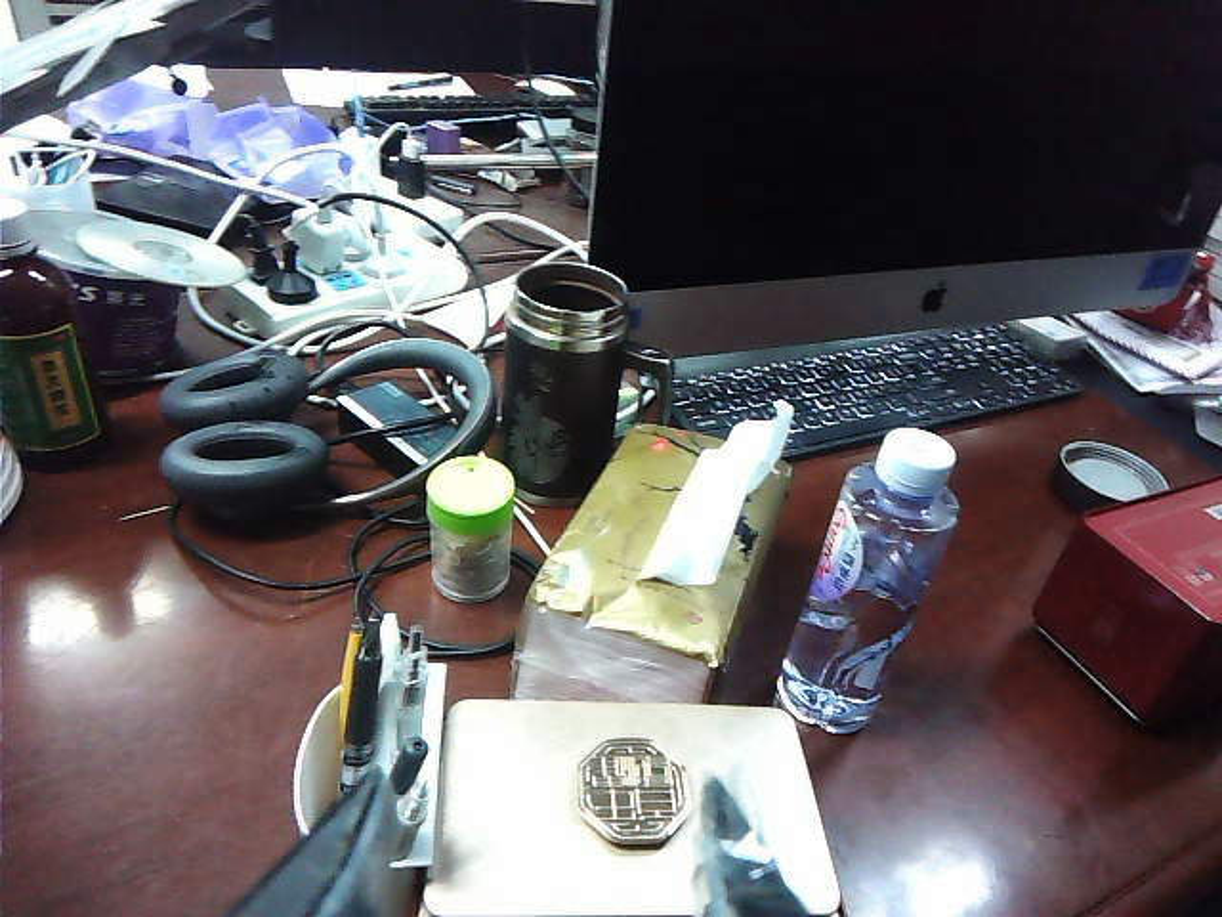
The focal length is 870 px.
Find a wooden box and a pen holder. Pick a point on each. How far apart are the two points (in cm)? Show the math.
Wooden box: pixel (631, 801), depth ~ 33.3 cm
Pen holder: pixel (314, 765), depth ~ 32.8 cm
Gap across the image ~ 12.0 cm
Depth gap = 33.3 - 32.8 = 0.5 cm
Total distance = sqrt(gap across the image**2 + depth gap**2) = sqrt(12.0**2 + 0.5**2) = 12.0 cm
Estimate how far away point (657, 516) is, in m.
0.474
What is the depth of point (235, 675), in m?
0.473
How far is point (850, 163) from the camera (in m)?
0.639
